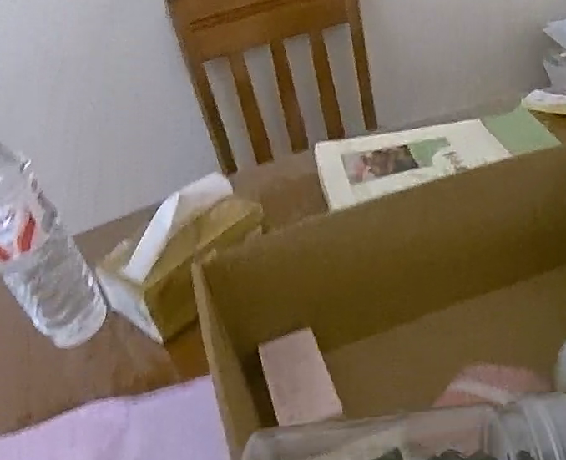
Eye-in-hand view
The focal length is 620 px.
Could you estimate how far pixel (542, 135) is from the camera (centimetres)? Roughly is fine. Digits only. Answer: 57
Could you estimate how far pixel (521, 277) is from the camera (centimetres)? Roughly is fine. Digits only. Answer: 43
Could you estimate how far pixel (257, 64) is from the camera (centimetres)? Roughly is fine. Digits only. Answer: 127
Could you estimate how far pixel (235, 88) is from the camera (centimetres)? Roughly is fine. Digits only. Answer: 127
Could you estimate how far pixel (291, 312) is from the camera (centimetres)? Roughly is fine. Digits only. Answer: 40
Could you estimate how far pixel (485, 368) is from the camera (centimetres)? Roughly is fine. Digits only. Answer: 34
